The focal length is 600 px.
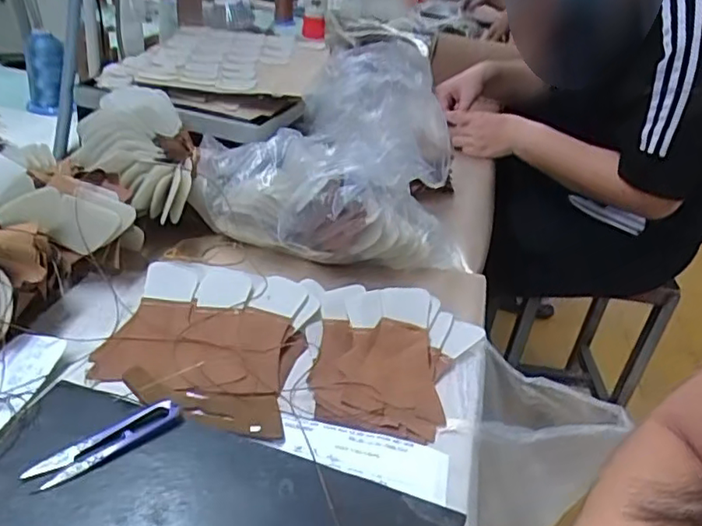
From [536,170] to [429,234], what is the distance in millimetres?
458

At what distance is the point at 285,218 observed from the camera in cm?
62.8

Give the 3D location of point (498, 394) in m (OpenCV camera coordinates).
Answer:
(0.159, 0.142, 0.649)

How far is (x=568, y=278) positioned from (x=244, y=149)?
2.165ft

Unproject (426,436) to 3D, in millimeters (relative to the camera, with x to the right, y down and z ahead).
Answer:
(58, 133, 462)

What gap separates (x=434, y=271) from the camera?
0.666 meters

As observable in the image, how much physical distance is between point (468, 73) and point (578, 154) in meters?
0.247

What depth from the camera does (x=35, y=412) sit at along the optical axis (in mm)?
414

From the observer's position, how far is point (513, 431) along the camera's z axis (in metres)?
0.504

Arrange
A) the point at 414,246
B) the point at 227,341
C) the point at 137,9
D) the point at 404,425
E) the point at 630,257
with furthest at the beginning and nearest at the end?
the point at 137,9 → the point at 630,257 → the point at 414,246 → the point at 227,341 → the point at 404,425

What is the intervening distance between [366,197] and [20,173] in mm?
327

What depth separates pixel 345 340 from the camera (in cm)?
52.8

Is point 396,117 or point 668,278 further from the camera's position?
point 668,278

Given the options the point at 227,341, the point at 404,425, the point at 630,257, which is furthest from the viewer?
the point at 630,257

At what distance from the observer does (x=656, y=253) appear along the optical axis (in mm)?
1064

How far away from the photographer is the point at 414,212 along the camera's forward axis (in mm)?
687

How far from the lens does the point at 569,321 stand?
185.4 cm

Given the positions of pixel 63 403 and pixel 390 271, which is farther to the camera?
pixel 390 271

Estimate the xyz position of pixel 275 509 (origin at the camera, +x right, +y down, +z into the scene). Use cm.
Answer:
(-4.7, 15.3, 37.5)

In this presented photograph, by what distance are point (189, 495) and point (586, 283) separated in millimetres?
887

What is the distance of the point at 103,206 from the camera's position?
1.858 ft

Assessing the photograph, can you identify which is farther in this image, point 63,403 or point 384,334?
point 384,334

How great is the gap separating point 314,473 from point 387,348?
15.1 cm
